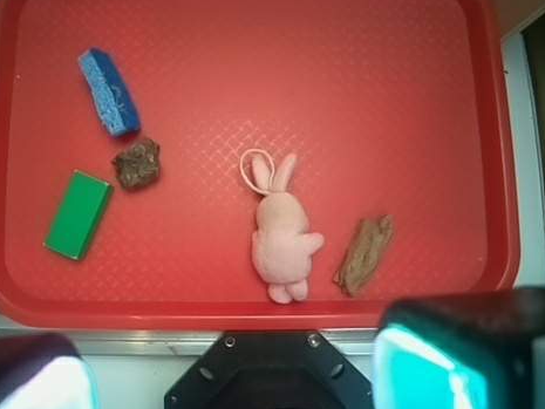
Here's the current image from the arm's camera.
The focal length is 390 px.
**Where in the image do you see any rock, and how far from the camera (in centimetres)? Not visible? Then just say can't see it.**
(136, 163), 26.5 centimeters

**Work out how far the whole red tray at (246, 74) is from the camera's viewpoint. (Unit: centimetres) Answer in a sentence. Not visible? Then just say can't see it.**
The camera depth at the whole red tray at (246, 74) is 30.5 centimeters.

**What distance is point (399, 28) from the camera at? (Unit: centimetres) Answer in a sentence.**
The z-distance from the camera to point (399, 28) is 32.5 centimeters.

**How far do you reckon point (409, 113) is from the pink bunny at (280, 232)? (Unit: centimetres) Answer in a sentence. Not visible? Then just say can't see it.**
The direct distance between point (409, 113) and the pink bunny at (280, 232) works out to 14.8 centimeters.

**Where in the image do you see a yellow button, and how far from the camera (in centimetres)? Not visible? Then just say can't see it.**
can't see it

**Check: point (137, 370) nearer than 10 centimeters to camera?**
Nope

